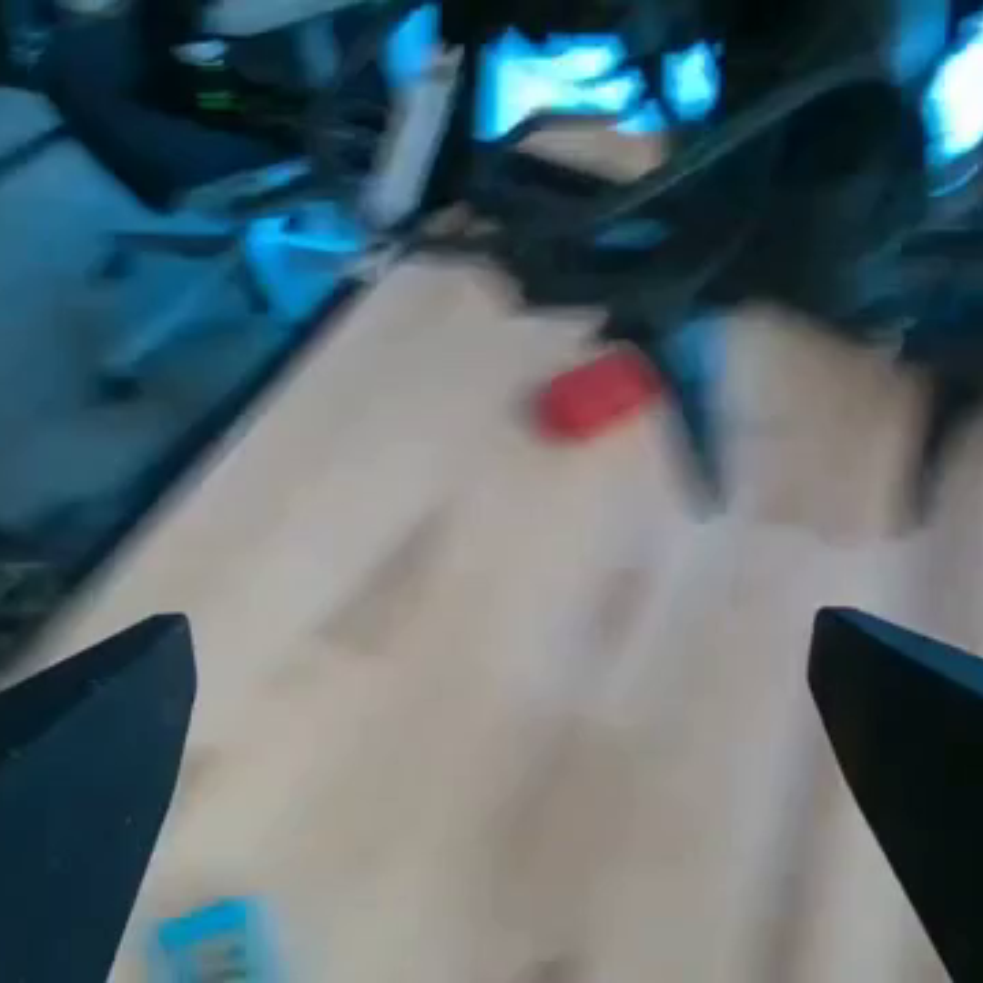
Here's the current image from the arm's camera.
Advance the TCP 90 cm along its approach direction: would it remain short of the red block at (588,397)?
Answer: nope
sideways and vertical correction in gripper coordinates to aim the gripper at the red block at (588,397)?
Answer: right by 7.0 cm; down by 6.7 cm
